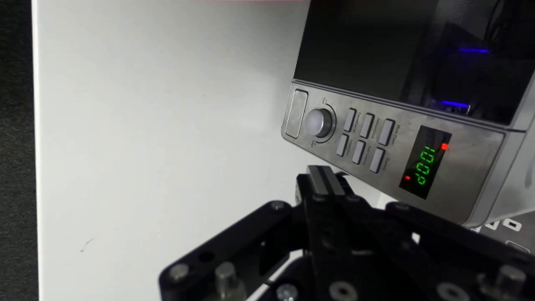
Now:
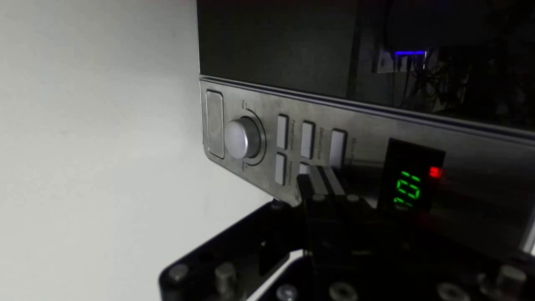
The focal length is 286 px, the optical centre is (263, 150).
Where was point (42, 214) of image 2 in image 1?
[176, 145]
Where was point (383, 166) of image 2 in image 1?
[414, 142]
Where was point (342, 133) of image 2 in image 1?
[391, 122]
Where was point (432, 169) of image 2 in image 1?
[443, 144]
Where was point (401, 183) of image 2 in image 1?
[423, 153]
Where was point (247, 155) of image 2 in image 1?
[319, 134]
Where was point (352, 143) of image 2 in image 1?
[397, 128]
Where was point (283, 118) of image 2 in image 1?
[352, 111]
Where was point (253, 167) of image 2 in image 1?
[320, 144]
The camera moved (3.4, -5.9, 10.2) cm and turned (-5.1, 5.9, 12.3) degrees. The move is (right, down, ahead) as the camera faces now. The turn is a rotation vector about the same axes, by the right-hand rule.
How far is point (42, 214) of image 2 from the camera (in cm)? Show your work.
In image 1: (176, 145)
Lens distortion: small
With the camera's turn undone = (176, 145) rotated by (5.1, -5.9, -12.3) degrees = (141, 142)
Parallax in x = 141 - 42 = 99 px
Pixels from centre = 141 - 263 = -122 px
Depth = (focal length · move right - pixels from centre · move ahead) / parallax = (286 · 3.4 - (-122) · 10.2) / 99 = (972.4 - (-1244.4)) / 99 = 2216.8 / 99 = 22.4 cm
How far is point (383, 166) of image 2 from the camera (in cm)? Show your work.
In image 1: (414, 142)
Lens distortion: small
With the camera's turn undone = (414, 142) rotated by (5.1, -5.9, -12.3) degrees = (372, 90)
Parallax in y = 90 - 166 = -76 px
Pixels from centre = 90 - 150 = -60 px
Depth = (focal length · move down - pixels from centre · move ahead) / parallax = (286 · (-5.9) - (-60) · 10.2) / (-76) = (-1687.4 - (-612)) / (-76) = -1075.4 / (-76) = 14.2 cm
